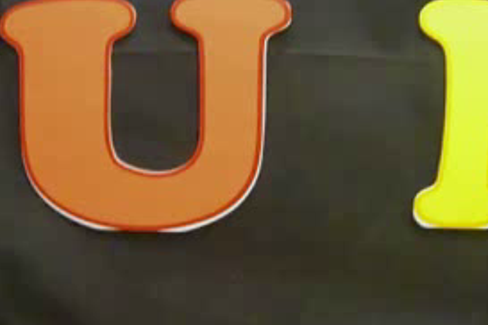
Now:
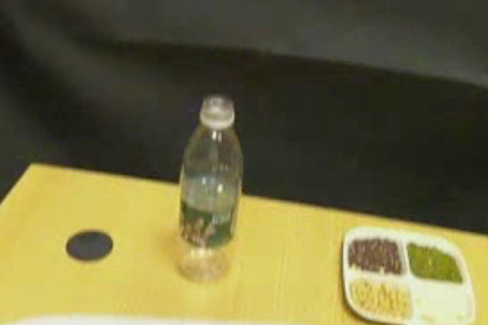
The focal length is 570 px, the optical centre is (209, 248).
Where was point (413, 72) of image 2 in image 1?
out of view
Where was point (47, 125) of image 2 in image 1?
out of view
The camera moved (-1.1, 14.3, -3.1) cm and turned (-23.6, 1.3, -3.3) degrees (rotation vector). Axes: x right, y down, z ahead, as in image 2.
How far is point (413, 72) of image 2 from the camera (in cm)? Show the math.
In image 1: out of view, so can't triangulate
Estimated depth ≈ 67.2 cm
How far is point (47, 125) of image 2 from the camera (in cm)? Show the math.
In image 1: out of view, so can't triangulate
Estimated depth ≈ 78.0 cm
